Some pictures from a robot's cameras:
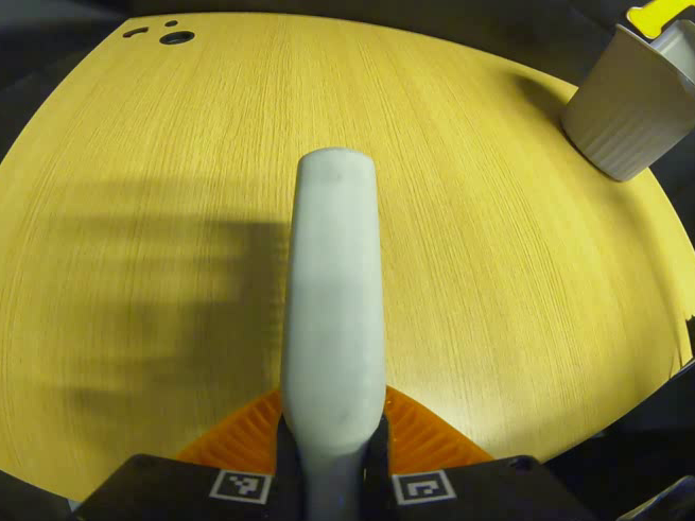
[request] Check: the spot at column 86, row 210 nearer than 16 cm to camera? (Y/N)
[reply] N.
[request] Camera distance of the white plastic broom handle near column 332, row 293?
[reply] 11.6 cm.
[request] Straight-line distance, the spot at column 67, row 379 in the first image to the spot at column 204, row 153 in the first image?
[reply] 24.6 cm.
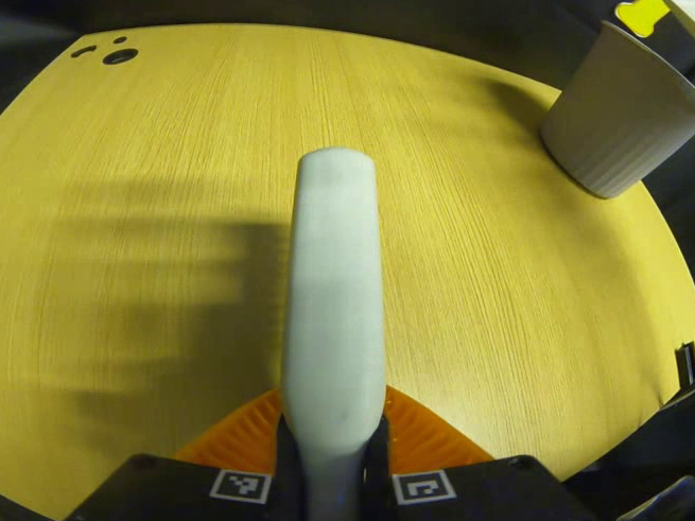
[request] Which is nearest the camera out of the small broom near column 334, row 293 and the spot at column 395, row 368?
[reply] The small broom near column 334, row 293.
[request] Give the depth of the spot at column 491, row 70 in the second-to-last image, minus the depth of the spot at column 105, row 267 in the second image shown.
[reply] 29.6 cm.
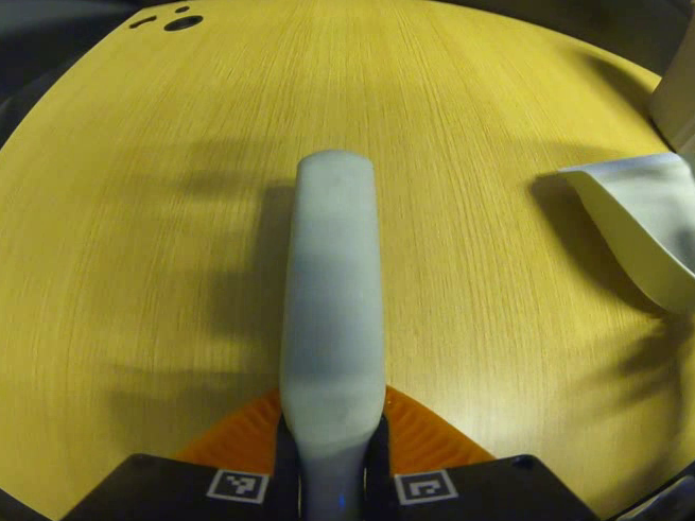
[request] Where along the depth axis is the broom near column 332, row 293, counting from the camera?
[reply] 11.8 cm.
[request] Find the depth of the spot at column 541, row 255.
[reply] 19.8 cm.
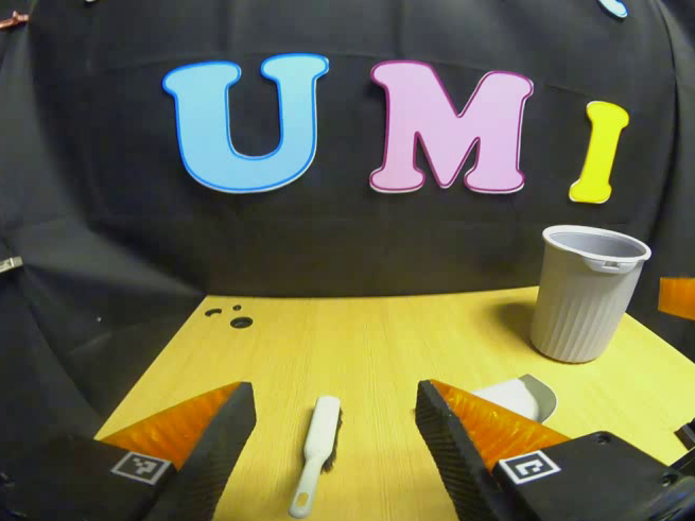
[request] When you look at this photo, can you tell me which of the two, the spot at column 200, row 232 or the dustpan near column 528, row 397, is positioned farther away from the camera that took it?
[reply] The spot at column 200, row 232.
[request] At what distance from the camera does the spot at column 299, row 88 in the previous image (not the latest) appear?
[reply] 24.8 cm.
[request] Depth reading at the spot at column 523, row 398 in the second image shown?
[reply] 23.7 cm.
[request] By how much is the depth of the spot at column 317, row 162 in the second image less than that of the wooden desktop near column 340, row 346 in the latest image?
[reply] 54.0 cm.
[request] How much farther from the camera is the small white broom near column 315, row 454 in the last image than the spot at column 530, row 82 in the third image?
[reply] 8.2 cm.
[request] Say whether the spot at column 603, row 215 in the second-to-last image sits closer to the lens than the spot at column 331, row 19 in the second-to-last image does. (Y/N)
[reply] Y.
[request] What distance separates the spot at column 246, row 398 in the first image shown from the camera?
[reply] 19.7 cm.
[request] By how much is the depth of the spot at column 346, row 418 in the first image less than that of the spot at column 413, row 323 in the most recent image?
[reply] 65.1 cm.
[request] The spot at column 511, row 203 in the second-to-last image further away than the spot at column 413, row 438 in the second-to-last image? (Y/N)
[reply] Y.
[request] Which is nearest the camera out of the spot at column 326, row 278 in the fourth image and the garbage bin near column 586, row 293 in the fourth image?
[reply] The garbage bin near column 586, row 293 in the fourth image.
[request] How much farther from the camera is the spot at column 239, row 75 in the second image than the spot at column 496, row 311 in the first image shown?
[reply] 7.2 cm.
